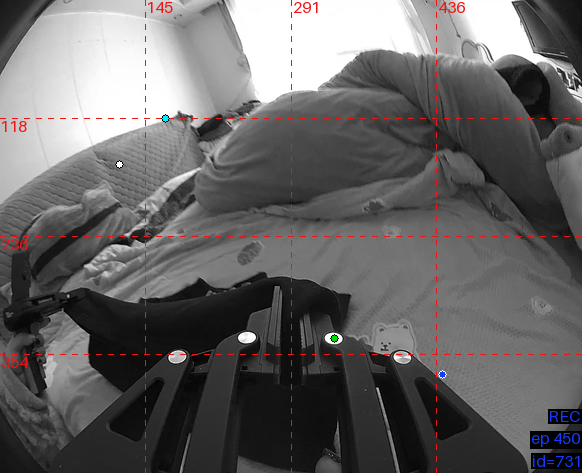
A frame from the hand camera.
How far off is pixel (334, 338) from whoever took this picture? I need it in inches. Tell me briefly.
Somewhere near 3.0 inches.

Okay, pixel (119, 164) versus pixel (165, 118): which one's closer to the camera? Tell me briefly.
That's pixel (119, 164).

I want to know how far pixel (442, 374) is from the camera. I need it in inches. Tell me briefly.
It's roughly 5.7 inches from the lens.

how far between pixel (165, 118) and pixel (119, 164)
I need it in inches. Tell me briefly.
They're about 39.0 inches apart.

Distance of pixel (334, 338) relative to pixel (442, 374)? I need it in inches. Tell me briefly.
Estimated: 6.7 inches.

